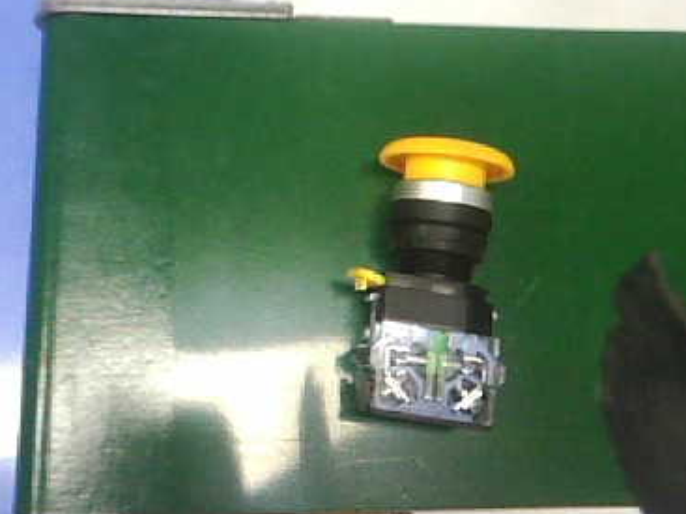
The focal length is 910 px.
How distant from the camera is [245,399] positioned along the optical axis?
26.5cm

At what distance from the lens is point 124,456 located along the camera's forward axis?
0.258m

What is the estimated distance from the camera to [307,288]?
0.894ft

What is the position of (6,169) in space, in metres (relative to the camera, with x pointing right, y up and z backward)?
(-0.123, 0.032, -0.328)

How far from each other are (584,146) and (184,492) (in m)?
0.159

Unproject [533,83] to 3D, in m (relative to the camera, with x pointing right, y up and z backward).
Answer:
(0.061, 0.055, -0.292)

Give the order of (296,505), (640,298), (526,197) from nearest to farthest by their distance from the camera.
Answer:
1. (640,298)
2. (296,505)
3. (526,197)

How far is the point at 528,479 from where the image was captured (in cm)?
27.4

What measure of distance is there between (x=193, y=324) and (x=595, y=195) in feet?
0.426

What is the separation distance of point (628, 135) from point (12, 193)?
21.4 centimetres

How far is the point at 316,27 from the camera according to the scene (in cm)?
28.4

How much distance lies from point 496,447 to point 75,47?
171 mm

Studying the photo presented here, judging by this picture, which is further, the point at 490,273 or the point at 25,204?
the point at 25,204

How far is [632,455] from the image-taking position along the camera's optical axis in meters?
0.105

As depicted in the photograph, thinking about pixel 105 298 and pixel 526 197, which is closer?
pixel 105 298

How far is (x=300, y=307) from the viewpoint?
27.1 cm

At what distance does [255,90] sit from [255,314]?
0.069 metres

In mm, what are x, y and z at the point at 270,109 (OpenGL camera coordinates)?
(-22, 45, -279)

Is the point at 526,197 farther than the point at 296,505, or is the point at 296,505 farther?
the point at 526,197

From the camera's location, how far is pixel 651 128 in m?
0.296

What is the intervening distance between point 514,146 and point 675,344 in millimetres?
200

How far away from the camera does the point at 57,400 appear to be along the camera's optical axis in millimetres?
257

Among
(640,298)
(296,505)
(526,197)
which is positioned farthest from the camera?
(526,197)
